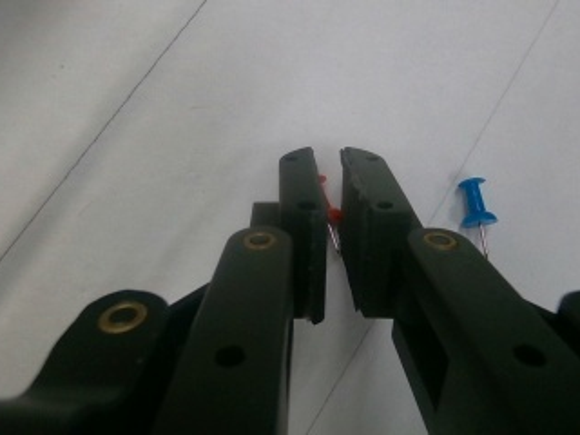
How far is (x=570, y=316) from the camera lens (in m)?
0.061

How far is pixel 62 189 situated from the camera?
11.0 cm

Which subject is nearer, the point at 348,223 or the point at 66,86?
the point at 348,223

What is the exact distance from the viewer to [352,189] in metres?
0.091

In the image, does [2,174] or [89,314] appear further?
[2,174]

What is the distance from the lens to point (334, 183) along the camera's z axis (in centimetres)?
10.9

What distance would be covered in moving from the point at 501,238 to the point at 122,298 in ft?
0.331

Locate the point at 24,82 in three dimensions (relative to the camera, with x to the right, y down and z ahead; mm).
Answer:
(-77, -39, 115)

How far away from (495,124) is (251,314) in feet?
0.328

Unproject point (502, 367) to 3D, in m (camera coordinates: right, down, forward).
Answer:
(0.028, 0.019, 0.050)

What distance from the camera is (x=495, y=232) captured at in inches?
4.44

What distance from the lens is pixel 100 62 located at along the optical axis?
0.383ft

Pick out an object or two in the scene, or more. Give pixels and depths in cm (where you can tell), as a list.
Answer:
- red push pin (332, 211)
- blue push pin (477, 205): 10.9 cm

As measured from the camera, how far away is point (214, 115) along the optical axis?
0.379 ft

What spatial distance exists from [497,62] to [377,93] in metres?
0.041

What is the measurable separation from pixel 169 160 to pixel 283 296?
0.214 feet

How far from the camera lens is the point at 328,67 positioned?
0.391 ft

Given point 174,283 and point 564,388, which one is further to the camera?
point 174,283
